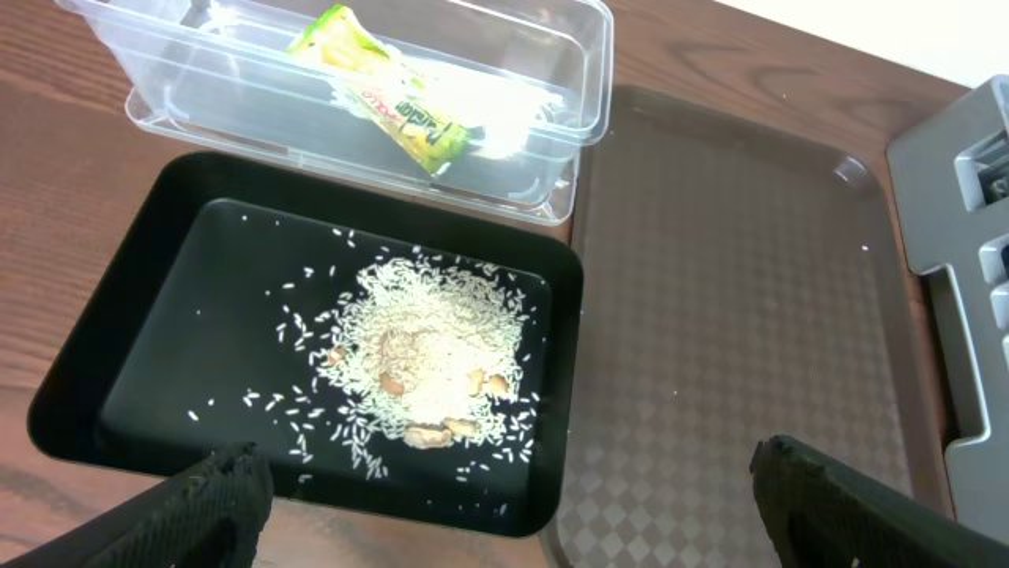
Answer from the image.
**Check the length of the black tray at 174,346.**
Probably 27.2 centimetres.

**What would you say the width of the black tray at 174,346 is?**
Best guess: 19.0 centimetres.

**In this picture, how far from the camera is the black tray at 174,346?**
Its depth is about 30.3 centimetres.

